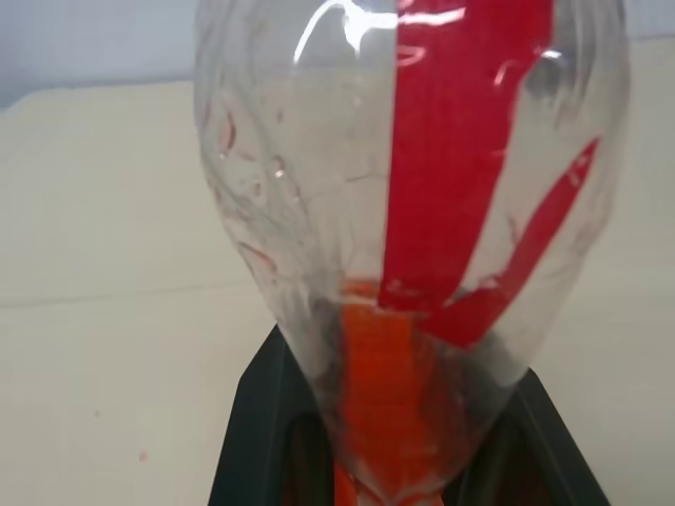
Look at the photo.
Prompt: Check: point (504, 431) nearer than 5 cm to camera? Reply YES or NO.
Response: NO

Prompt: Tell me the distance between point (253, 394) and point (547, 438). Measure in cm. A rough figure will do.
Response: 4

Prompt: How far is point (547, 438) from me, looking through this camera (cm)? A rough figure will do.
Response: 6

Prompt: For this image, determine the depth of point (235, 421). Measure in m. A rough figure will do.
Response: 0.06

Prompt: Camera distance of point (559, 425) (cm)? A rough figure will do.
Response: 6

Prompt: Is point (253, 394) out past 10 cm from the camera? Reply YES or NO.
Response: NO

